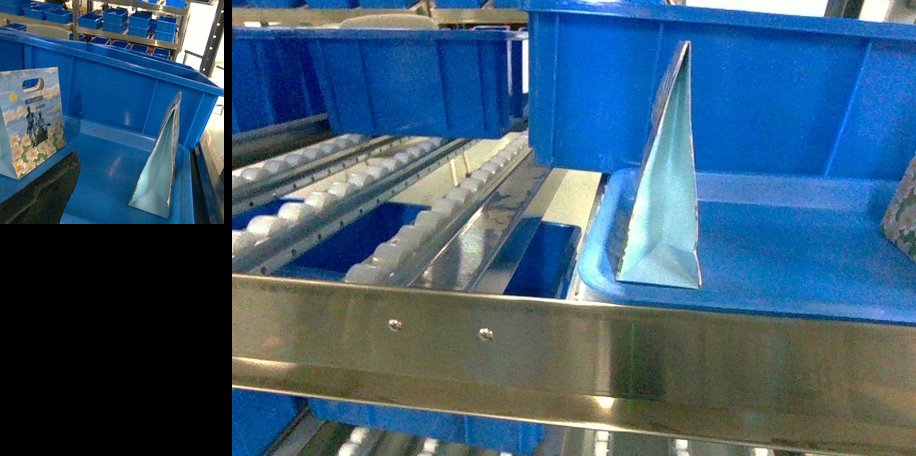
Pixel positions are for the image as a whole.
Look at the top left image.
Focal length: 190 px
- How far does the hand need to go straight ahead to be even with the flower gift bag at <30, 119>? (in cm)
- around 17 centimeters
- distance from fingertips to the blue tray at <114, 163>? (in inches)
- around 11 inches
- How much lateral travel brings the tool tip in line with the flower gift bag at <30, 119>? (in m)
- 0.18 meters left
